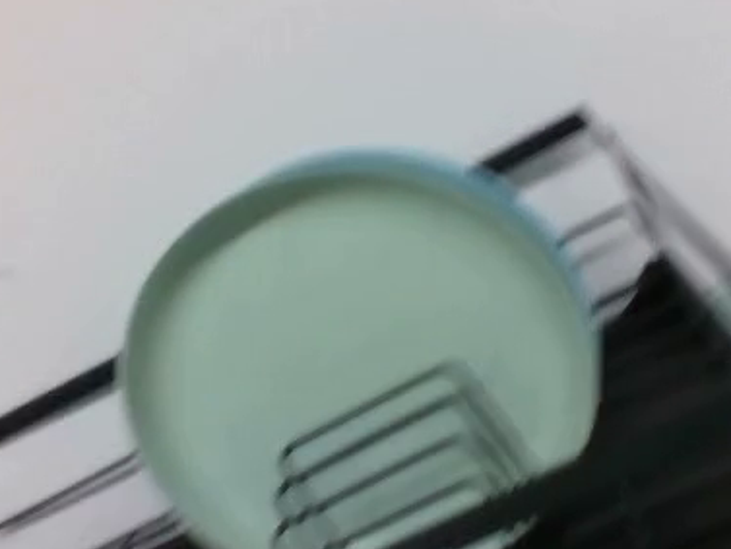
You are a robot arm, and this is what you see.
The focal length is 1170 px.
<question>At which pixel can you see a plate, and how far away, in centimeters? If it isn't there, say "NOT_FOUND".</question>
<answer>(348, 334), 49 cm</answer>
<question>For this image, determine the depth of the surface at (429, 433). Roughly is fine.</question>
<answer>about 49 cm</answer>
<question>Estimate the true distance between the surface at (681, 109) and the surface at (673, 18). Roughly is fine.</question>
<answer>about 4 cm</answer>
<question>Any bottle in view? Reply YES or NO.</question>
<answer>NO</answer>
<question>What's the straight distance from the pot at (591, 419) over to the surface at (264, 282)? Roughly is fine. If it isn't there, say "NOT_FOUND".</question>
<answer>NOT_FOUND</answer>
